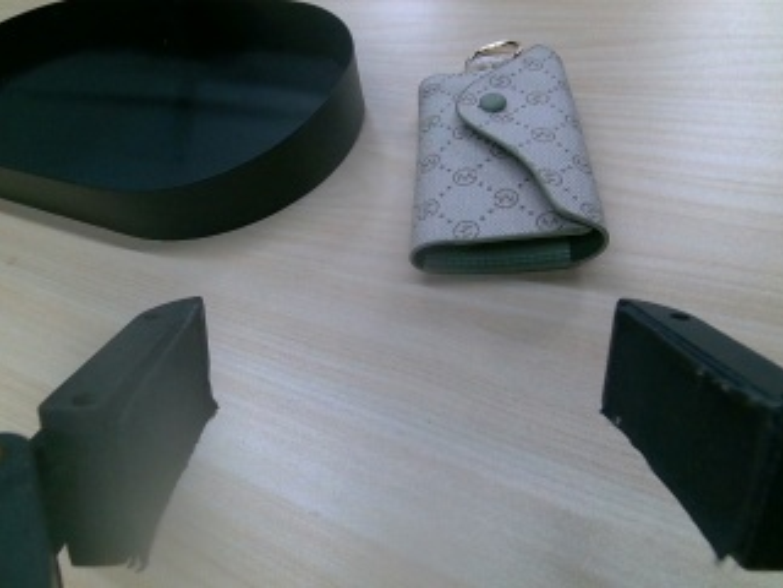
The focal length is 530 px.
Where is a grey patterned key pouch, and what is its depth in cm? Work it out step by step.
Pixel: (510, 216)
Edges: (419, 158), (588, 158)
Apparent span = 588 - 419 = 169 px
Real span ~ 6.0 cm
Distance from the camera = focal length * real span / apparent span = 530 * 6.0 / 169 = 18.8 cm
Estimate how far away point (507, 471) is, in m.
0.148
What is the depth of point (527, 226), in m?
0.174
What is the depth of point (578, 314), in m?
0.173
